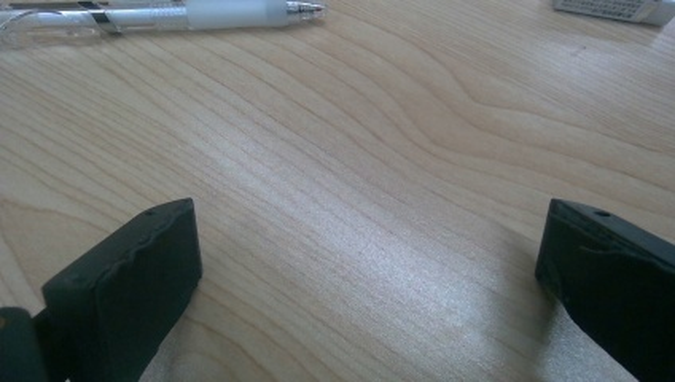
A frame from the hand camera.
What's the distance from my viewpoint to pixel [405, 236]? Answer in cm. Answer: 10.1 centimetres.
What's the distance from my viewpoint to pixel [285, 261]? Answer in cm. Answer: 9.8 centimetres.
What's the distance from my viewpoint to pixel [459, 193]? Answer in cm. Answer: 10.7 centimetres.
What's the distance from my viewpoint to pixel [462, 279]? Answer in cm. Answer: 9.5 centimetres.
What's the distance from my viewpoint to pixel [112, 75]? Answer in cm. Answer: 13.1 centimetres.
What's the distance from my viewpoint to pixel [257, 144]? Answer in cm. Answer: 11.6 centimetres.
